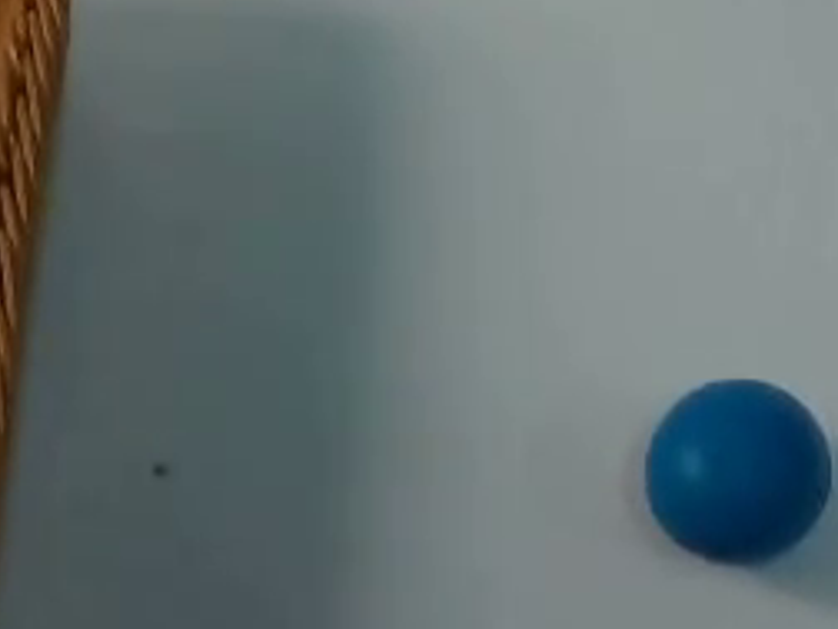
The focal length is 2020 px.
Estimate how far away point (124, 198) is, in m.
0.55
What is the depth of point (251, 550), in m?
0.51
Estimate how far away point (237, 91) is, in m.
0.56
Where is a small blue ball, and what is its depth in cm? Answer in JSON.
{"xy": [736, 467], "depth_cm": 46.7}
